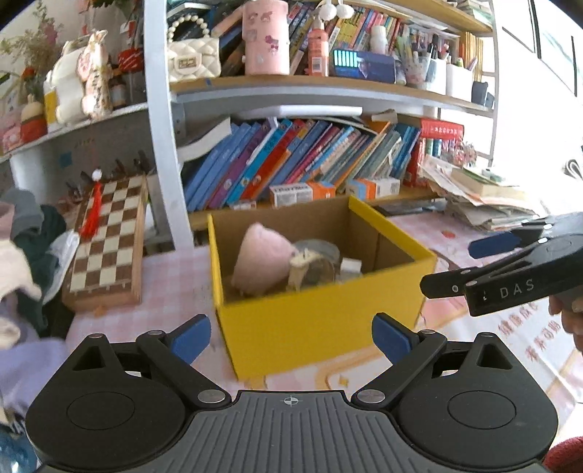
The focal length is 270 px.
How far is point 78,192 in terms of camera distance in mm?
547

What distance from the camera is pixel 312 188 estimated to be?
1.957ft

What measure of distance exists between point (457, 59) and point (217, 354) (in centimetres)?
83.8

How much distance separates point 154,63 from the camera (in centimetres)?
33.9

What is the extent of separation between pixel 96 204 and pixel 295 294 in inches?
17.37

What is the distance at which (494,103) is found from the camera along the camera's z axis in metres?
0.585

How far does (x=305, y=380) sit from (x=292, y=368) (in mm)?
20

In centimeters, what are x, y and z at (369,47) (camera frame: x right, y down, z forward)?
(18.5, -49.0, 49.8)

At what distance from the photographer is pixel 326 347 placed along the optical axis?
28.2 centimetres

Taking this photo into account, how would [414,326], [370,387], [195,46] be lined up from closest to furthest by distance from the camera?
1. [370,387]
2. [414,326]
3. [195,46]

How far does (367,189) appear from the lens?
2.043 ft

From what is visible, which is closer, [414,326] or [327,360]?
[327,360]

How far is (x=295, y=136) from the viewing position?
57.9cm

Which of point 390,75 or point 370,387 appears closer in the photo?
point 370,387

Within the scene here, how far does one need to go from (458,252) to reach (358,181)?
0.293 metres

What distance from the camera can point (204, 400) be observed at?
5.8 cm

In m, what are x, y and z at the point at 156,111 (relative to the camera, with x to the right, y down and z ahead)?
(-0.237, -0.244, 0.387)

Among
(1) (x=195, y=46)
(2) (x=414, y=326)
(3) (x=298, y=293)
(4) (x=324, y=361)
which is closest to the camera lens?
(3) (x=298, y=293)

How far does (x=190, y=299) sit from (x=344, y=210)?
0.952 ft

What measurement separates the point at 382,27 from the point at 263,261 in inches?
23.89

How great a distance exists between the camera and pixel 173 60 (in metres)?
0.367

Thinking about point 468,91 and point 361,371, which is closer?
point 361,371

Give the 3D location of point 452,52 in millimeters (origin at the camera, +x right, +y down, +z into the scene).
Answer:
(494, -613, 561)
